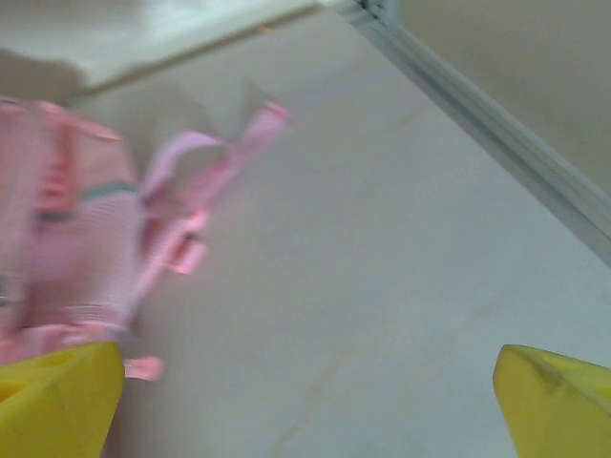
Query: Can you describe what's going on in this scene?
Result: A pink bag with loose straps rests at the left on a pale, faintly veined surface. A metallic-looking track or trim runs along the upper right, and two yellow gripper fingers poke in from the lower corners.
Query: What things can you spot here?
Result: I can see a pink bag with straps, a pale veined surface, a greyish track or trim along a panel, and two yellow gripper fingers.
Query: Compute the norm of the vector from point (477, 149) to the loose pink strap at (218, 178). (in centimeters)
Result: 21.6 centimetres
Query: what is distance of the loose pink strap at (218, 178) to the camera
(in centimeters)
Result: 31.4 centimetres
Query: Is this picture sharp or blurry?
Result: It's quite blurry, with soft edges throughout the scene.
